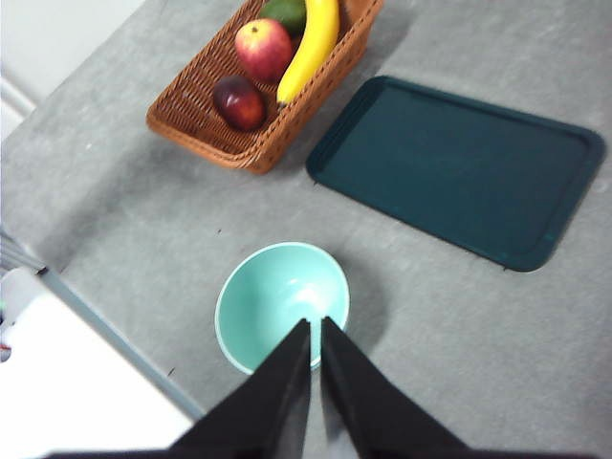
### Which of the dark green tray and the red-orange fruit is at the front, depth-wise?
Comparing the dark green tray with the red-orange fruit, the nearer to the camera is the dark green tray.

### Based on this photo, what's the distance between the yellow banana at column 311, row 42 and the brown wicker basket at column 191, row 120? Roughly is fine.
The real-world distance between the yellow banana and the brown wicker basket is approximately 18 centimeters.

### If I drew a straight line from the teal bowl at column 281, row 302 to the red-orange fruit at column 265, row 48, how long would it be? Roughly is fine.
Measured point to point, the teal bowl and the red-orange fruit are 30 centimeters apart.

